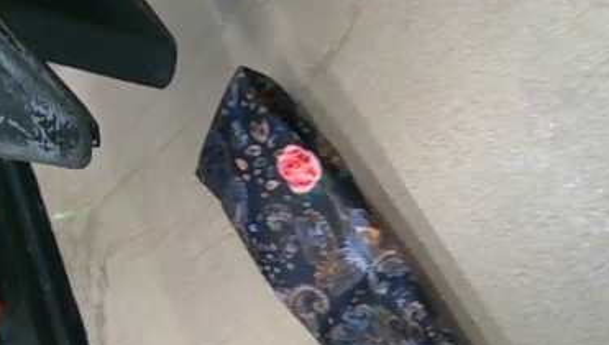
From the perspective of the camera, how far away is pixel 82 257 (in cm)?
33.2

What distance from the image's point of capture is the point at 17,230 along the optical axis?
38.1cm

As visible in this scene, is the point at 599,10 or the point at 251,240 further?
the point at 251,240

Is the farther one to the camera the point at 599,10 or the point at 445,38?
the point at 445,38

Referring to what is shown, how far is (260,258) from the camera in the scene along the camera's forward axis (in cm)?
19.6

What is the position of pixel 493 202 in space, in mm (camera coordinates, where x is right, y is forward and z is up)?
(40, 156, -7)

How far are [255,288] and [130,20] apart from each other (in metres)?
0.088

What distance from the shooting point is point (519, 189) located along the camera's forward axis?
0.150m

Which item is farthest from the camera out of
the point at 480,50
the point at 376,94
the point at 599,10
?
the point at 376,94

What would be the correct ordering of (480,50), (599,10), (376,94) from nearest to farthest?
(599,10)
(480,50)
(376,94)

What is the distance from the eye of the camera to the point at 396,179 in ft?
0.582

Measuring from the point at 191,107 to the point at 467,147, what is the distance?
0.393 ft

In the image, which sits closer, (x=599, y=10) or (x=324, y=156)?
(x=599, y=10)

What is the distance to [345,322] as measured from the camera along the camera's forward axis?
16.8 centimetres

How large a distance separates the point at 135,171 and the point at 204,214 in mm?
53

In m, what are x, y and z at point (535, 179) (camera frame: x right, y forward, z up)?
(0.047, 0.148, -0.002)

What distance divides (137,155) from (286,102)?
0.369 feet

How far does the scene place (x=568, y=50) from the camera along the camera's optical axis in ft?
0.468

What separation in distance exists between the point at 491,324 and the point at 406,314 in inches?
0.73

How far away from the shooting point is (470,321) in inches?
6.27

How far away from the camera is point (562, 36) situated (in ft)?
0.472

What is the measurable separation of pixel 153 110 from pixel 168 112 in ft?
0.034

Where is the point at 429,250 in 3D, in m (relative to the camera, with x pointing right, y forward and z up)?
(0.029, 0.169, -0.019)
